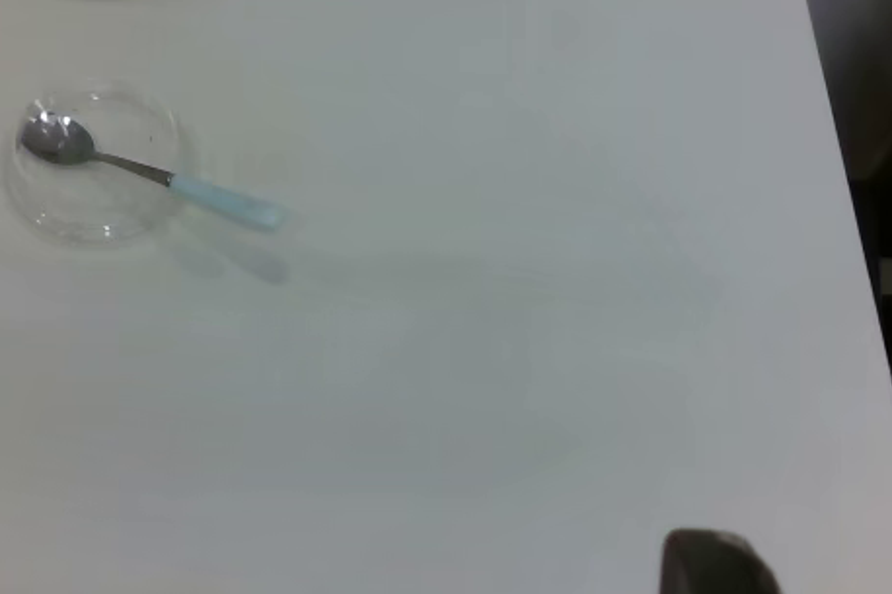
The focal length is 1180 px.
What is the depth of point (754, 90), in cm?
61.3
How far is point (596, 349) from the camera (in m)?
0.529
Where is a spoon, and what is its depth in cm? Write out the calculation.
Pixel: (53, 137)
Endpoints: (24, 128), (283, 214)
Apparent size = √((283 - 24)² + (214 - 128)²) = 273 px
Actual size ≈ 12.8 cm
Depth = focal length · actual size / apparent size = 1180 · 12.8 / 273 = 55.3 cm
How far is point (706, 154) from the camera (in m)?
0.590
